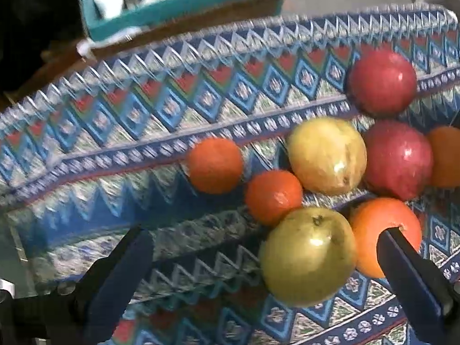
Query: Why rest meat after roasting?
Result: Resting lets the juices settle so the meat stays moist when cut.
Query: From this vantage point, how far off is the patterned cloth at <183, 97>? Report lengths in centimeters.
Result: approx. 26.1 cm
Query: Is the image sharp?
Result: No, slightly soft and grainy
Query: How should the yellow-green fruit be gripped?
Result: Gently, around its sides, to avoid bruising
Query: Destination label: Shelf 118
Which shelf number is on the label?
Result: The label says shelf 118.
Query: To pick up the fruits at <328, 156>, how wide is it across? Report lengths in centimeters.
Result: approx. 6.0 cm
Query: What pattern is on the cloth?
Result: It has rows of diamonds, triangles and small floral motifs.
